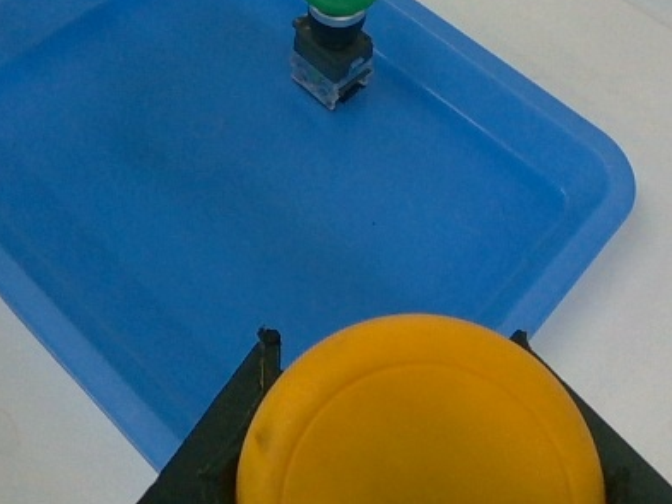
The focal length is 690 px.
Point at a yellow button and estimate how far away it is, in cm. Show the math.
Pixel: (418, 465)
Opposite edges: (241, 458), (597, 458)
Size in the image = 597 - 241 = 356 px
Physical size ≈ 3.7 cm
Depth = focal length × physical size / size in the image = 690 × 3.7 / 356 = 7.2 cm
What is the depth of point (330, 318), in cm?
31.6
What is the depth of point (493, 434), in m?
0.070
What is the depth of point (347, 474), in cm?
6.8
